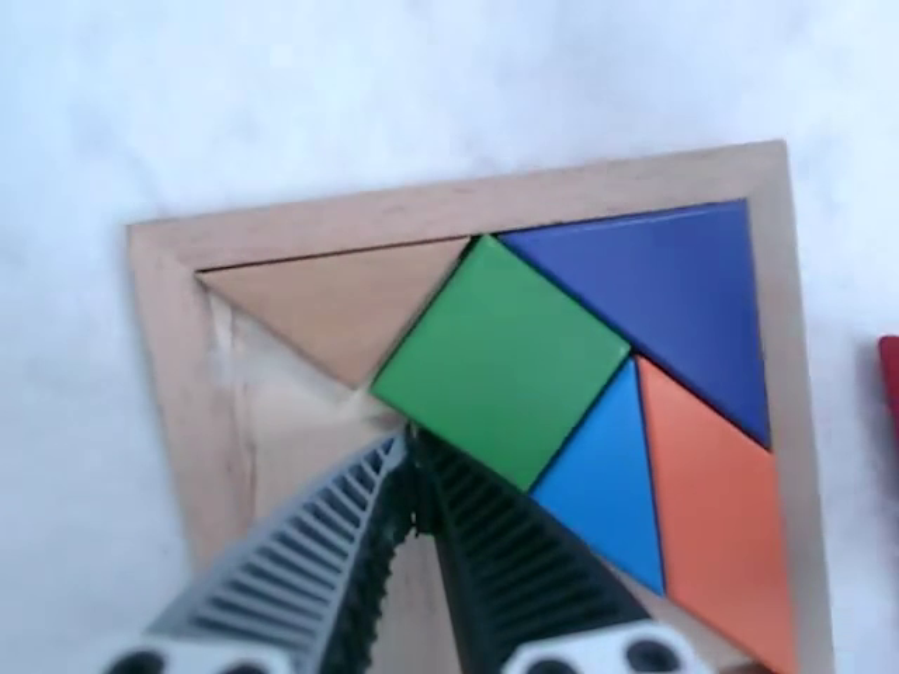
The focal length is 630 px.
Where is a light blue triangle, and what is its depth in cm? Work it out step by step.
Position in the image: (604, 476)
Edge pixels: (533, 490), (650, 475)
Size in pixels = √((650 − 533)² + (490 − 475)²) = 118 px
True size ≈ 2.3 cm
Distance = focal length × true size ÷ size in pixels = 630 × 2.3 ÷ 118 = 12.3 cm
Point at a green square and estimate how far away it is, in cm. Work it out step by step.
Position in the image: (500, 358)
Edge pixels: (447, 440), (558, 288)
Size in pixels = √((558 − 447)² + (440 − 288)²) = 188 px
True size ≈ 3.5 cm
Distance = focal length × true size ÷ size in pixels = 630 × 3.5 ÷ 188 = 11.7 cm
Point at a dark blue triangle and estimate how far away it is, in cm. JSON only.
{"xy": [660, 294], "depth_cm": 11.9}
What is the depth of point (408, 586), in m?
0.126
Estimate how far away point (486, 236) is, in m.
0.116
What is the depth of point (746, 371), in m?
0.122
